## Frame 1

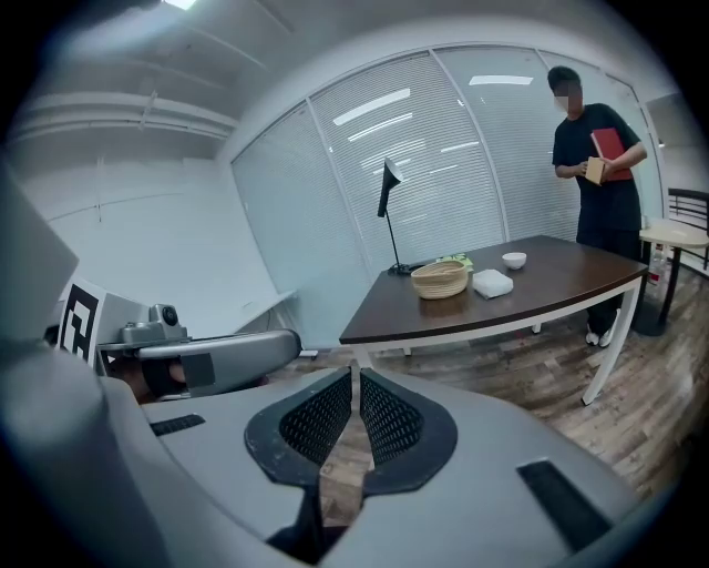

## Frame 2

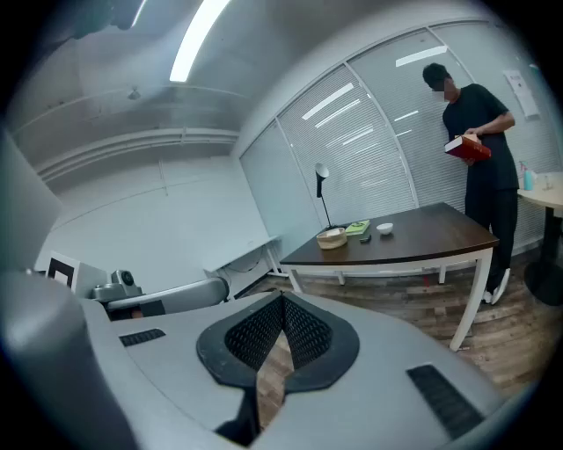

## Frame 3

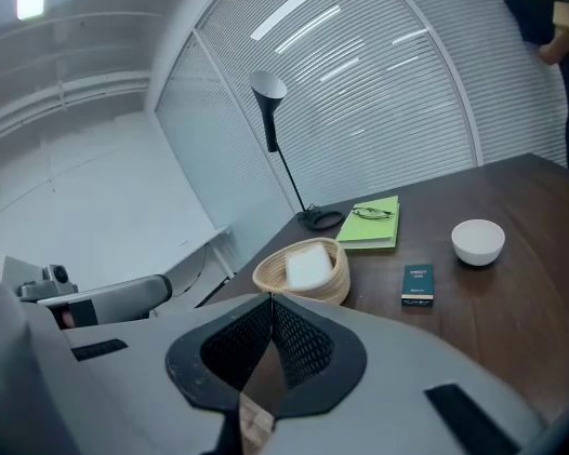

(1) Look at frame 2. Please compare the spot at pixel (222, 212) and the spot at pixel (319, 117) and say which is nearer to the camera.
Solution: That would be the spot at pixel (319, 117).
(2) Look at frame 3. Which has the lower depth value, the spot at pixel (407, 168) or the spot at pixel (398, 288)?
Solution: The spot at pixel (398, 288) is closer.
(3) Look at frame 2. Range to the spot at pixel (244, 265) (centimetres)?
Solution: Around 210 cm.
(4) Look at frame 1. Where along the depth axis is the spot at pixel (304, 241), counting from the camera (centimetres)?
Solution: Around 143 cm.
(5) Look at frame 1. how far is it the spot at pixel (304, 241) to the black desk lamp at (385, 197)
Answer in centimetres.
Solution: approx 85 cm
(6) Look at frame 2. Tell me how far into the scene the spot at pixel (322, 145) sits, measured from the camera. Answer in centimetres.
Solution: It's roughly 130 cm from the lens.
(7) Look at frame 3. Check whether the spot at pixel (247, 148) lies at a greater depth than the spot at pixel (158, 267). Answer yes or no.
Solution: no
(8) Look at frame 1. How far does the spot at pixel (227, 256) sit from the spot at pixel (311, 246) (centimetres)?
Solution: I get 83 cm.
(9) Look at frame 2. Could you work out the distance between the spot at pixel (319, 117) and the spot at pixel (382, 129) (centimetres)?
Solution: approx 67 cm
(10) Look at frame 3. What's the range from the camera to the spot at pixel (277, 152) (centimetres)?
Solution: Maybe 95 cm.
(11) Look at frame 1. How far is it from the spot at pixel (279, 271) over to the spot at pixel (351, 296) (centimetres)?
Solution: ~80 cm
